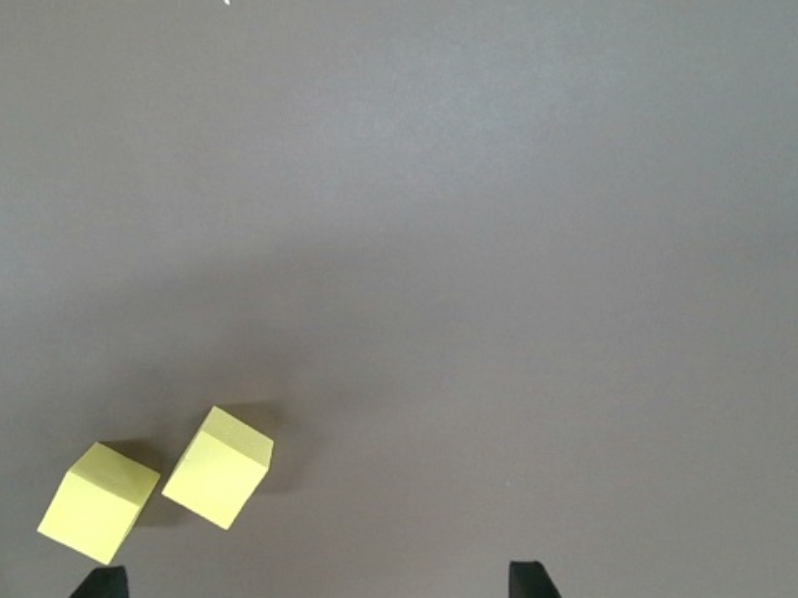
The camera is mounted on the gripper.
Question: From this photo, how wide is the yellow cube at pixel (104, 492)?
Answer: 64 mm

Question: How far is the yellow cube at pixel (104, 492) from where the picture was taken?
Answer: 500 mm

